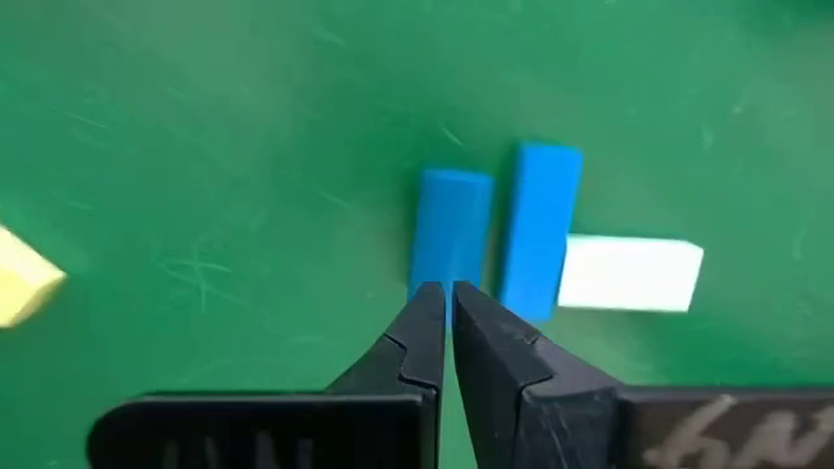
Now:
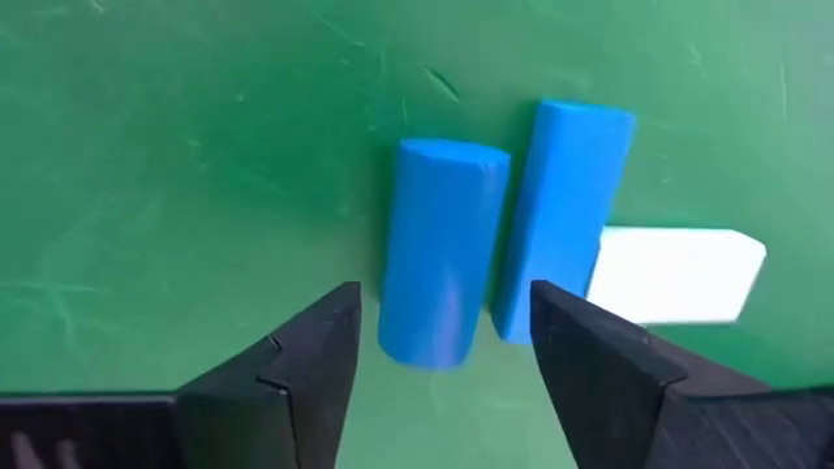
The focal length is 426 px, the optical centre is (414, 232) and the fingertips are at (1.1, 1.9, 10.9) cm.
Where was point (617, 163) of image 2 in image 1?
[573, 181]
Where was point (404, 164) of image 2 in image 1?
[426, 186]
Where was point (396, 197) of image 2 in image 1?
[420, 203]
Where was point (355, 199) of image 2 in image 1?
[393, 208]
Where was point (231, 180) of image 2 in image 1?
[313, 196]
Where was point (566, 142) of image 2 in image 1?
[535, 172]
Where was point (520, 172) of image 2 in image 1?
[508, 190]
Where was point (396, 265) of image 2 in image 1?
[419, 249]
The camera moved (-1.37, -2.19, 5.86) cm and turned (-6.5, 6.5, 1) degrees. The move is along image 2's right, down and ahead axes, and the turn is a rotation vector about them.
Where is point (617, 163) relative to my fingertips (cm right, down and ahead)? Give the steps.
Match in image 1: (573, 181)
Lens distortion: small
With the camera's turn undone = (573, 181) rotated by (6.5, -6.5, -1) degrees = (521, 131)
Disparity in x = 521 − 617 = -96 px
Pixels from centre = 521 − 414 = 107 px
Depth = (focal length × move right − pixels from centre × move ahead) / disparity = (426 × (-1.37) − 107 × 5.86) / (-96) = (-583.62 − 627.02) / (-96) = -1210.64 / (-96) = 12.6 cm
Right of the camera = (x − centre x) × depth / focal length = (617 − 414) × 12.6 / 426 = 6.0 cm
Down from the camera = (y − centre y) × depth / focal length = (163 − 232) × 12.6 / 426 = -2.0 cm
Offset = (right, down, depth) − fingertips = (6.0, -2.0, 12.6) − (1.1, 1.9, 10.9) = (4.9, -3.9, 1.7) cm
Would the fingertips close on that exact spot? no
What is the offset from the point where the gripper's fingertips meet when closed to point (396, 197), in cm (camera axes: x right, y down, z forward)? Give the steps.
Match in image 1: (420, 203)
Lens distortion: small
With the camera's turn undone = (420, 203) rotated by (6.5, -6.5, -1) degrees = (370, 154)
Disparity in y = 154 − 197 = -43 px
Pixels from centre = 154 − 232 = -78 px
Depth = (focal length × move down − pixels from centre × move ahead) / disparity = (426 × (-2.19) − (-78) × 5.86) / (-43) = (-932.94 − (-457.08)) / (-43) = -475.86 / (-43) = 11.1 cm
Right of the camera = (x − centre x) × depth / focal length = (396 − 414) × 11.1 / 426 = -0.5 cm
Down from the camera = (y − centre y) × depth / focal length = (197 − 232) × 11.1 / 426 = -0.9 cm
Offset = (right, down, depth) − fingertips = (-0.5, -0.9, 11.1) − (1.1, 1.9, 10.9) = (-1.6, -2.8, 0.2) cm
Would the fingertips close on that exact spot? no
